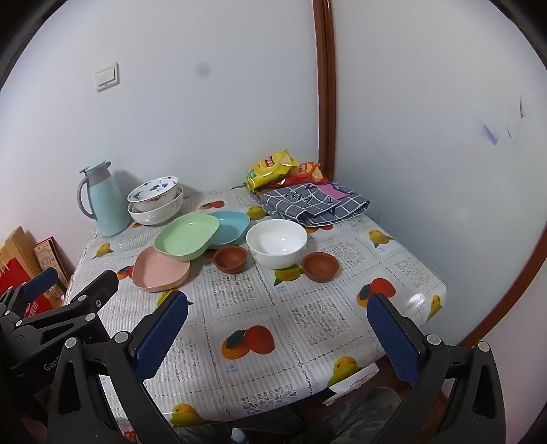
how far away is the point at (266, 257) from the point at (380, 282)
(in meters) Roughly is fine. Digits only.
0.23
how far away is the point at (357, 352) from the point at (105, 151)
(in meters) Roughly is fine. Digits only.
0.90
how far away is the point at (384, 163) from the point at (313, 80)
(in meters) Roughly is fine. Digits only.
0.45
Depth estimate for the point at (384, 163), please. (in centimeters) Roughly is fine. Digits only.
59
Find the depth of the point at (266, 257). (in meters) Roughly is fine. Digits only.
0.38
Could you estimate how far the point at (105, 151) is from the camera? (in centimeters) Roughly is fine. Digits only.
51
